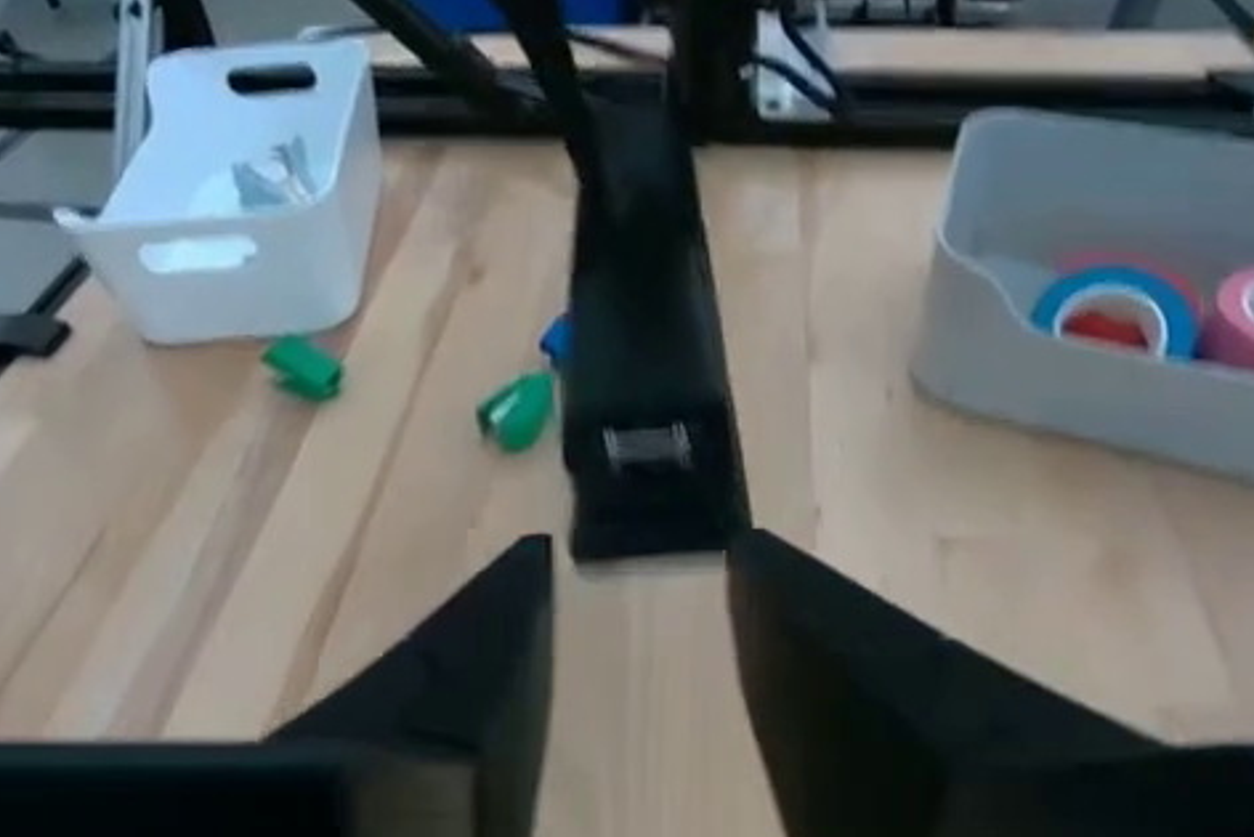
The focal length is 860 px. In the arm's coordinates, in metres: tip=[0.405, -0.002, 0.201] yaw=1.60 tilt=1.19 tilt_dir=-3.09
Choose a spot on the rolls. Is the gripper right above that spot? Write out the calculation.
Rolls: pixel (1252, 336)
Going straight down, the gripper lands: below the image
Offset right in the image ≈ 0.261 m
Offset up in the image ≈ 0.206 m
Image right, in the arm's axes = (cos(yaw), sin(yaw)) = (cos(1.60), sin(1.60)) = (-0.029, 1.000)
Image up, in the arm's axes = (-sin(yaw), cos(yaw)) = (-1.000, -0.029)
Move = offset right * image right + offset up * image up = 0.261 * (-0.029, 1.000) + 0.206 * (-1.000, -0.029) = (-0.214, 0.255) m
Goal = tip + move = (0.405, -0.002) + (-0.214, 0.255) = (0.191, 0.253) m
Distance to move = sqrt((-0.214)^2 + 0.255^2) = 0.333 m
Lined up (within 0.02 m)? 0.333 >= 0.02, so no
